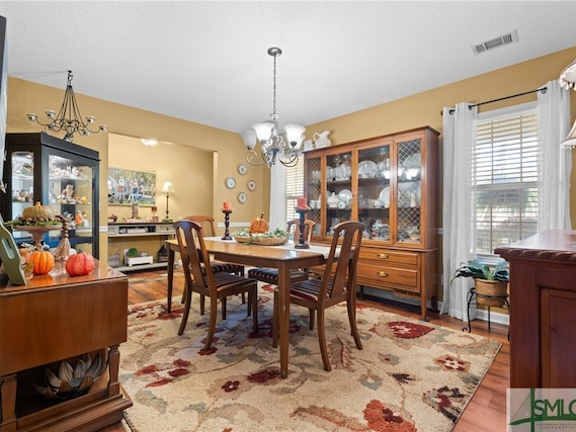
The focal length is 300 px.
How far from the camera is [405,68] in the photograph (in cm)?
296

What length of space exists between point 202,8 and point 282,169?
3138mm

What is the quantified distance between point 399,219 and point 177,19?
110 inches

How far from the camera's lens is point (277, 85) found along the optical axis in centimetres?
338

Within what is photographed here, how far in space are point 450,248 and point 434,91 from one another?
178 cm

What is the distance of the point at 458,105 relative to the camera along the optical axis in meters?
3.09

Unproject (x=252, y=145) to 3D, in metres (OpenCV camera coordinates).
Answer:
(-0.35, -0.70, 2.95)

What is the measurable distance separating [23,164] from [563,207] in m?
4.54

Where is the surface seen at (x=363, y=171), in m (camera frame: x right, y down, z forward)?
(0.94, -0.55, 3.69)

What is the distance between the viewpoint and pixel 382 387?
174 cm

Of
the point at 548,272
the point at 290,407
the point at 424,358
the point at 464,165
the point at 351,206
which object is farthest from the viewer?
the point at 351,206

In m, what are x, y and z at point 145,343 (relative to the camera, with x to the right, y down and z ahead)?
(-1.11, 0.99, 2.29)

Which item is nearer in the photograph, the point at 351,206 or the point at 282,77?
the point at 282,77

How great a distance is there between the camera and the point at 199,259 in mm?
2541

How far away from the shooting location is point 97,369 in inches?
58.8

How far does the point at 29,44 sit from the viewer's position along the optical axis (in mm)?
2578

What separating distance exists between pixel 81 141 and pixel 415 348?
4348 mm

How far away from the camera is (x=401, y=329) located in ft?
8.73

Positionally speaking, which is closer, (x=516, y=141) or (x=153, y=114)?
(x=516, y=141)

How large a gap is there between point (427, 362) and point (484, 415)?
0.52 meters

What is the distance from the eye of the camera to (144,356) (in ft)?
6.85

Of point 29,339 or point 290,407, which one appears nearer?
point 29,339

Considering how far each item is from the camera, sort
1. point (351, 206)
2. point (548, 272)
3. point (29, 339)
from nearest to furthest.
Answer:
point (548, 272) → point (29, 339) → point (351, 206)
